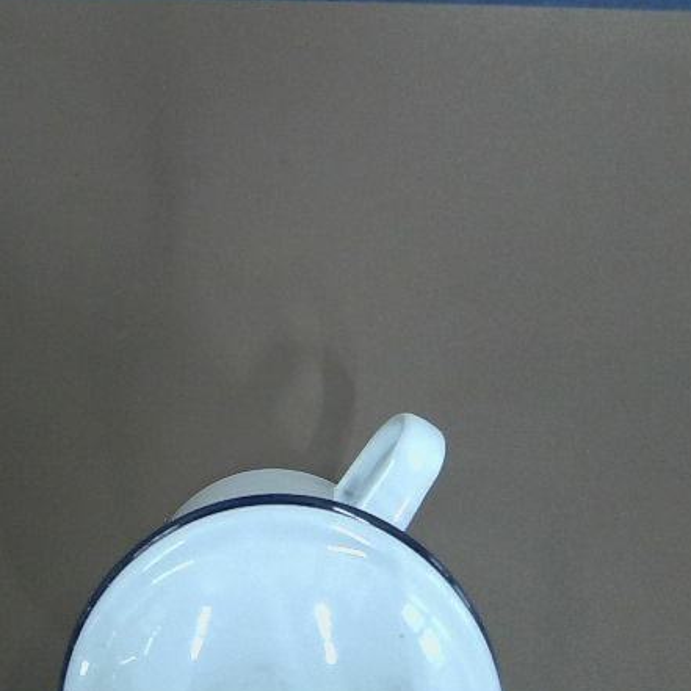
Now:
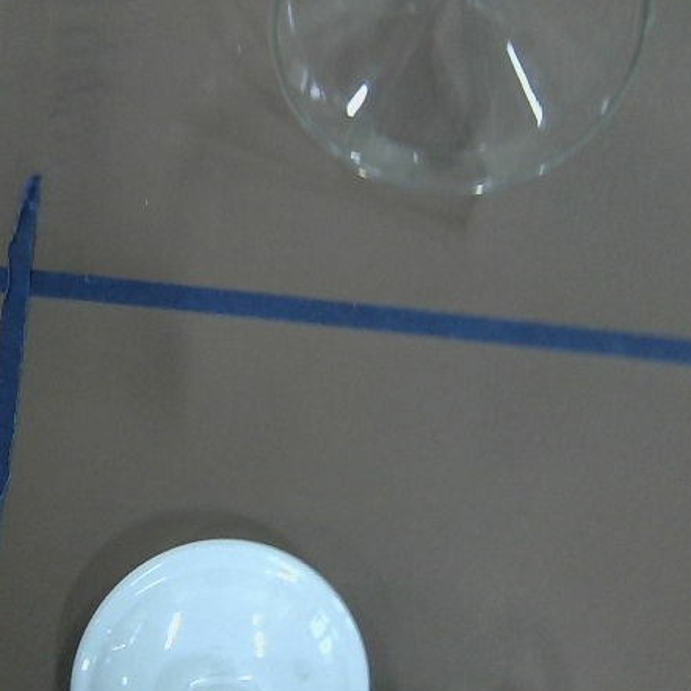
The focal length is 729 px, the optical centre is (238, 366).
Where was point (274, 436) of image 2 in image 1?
[29, 103]
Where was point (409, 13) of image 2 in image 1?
out of view
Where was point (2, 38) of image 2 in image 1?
out of view
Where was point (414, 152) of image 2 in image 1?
out of view
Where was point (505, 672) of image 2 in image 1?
[271, 322]
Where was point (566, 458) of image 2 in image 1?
[321, 103]
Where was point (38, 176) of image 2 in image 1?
out of view
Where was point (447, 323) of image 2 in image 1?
out of view
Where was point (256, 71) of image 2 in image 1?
out of view
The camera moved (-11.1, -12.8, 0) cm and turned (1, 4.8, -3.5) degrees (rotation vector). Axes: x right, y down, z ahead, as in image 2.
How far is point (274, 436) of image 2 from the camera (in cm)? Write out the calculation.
In image 1: (29, 103)
Lens distortion: small
With the camera's turn undone = (29, 103) rotated by (-1, -4.8, 3.5) degrees = (-21, 96)
Disparity in y = 96 − 436 = -340 px
Pixels from centre = 96 − 366 = -270 px
Depth = (focal length × move down − pixels from centre × move ahead) ÷ disparity = (729 × (-12.8) − (-270) × 0) ÷ (-340) = (-9331.2 − 0) ÷ (-340) = -9331.2 ÷ (-340) = 27.4 cm
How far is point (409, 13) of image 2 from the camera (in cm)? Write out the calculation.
In image 1: out of view, so can't triangulate
Depth by eye ≈ 27.6 cm
